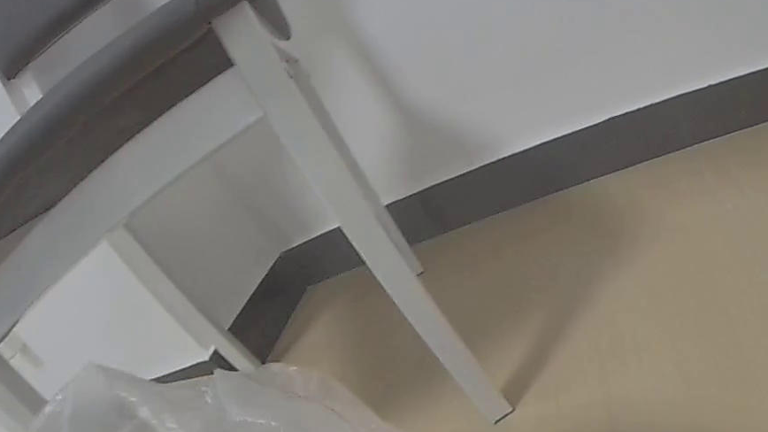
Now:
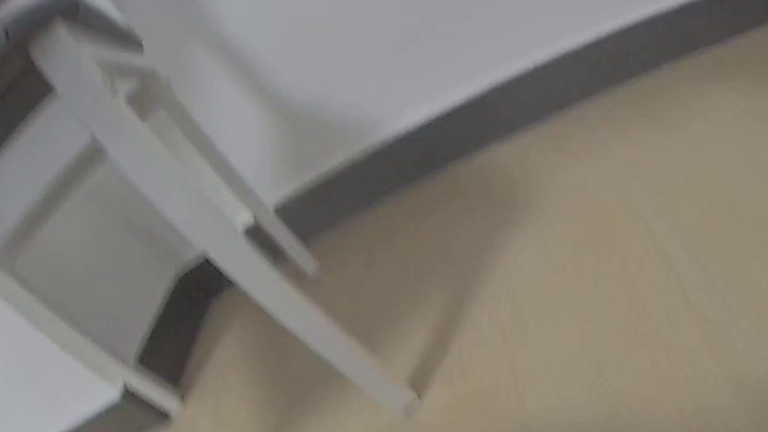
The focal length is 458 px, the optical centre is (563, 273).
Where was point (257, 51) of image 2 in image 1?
[392, 59]
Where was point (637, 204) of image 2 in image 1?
[742, 252]
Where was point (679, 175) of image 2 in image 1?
out of view
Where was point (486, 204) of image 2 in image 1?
[593, 232]
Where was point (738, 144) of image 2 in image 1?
out of view
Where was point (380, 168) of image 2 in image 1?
[493, 184]
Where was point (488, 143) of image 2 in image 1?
[598, 175]
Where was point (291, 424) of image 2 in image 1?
[379, 412]
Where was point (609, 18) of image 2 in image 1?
[728, 67]
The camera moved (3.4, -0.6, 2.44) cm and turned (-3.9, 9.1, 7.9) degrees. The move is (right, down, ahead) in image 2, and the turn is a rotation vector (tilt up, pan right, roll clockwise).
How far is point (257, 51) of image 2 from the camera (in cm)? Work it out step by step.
Match in image 1: (392, 59)
Lens distortion: too large to triangulate
Depth by eye: about 54.0 cm
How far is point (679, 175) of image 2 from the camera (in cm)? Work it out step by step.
Match in image 1: out of view, so can't triangulate
Depth by eye: about 52.2 cm
